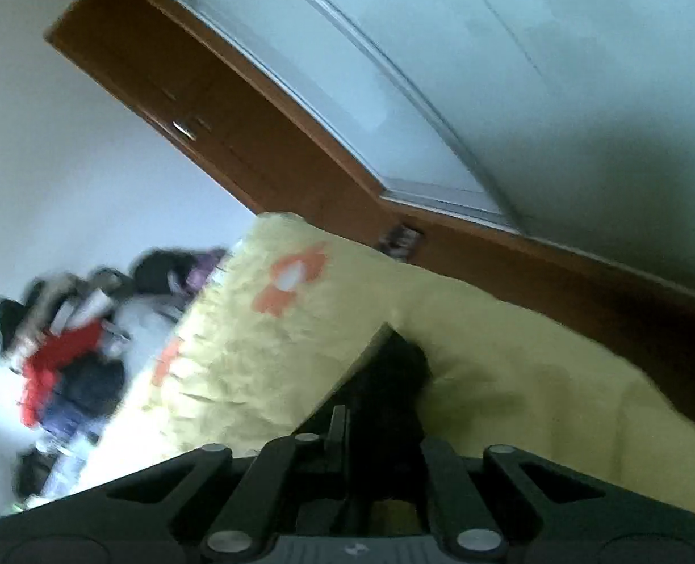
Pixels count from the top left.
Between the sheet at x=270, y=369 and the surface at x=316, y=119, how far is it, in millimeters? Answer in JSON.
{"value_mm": 1159}
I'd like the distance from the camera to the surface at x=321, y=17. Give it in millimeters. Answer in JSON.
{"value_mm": 658}
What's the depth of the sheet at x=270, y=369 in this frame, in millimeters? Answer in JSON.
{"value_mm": 313}
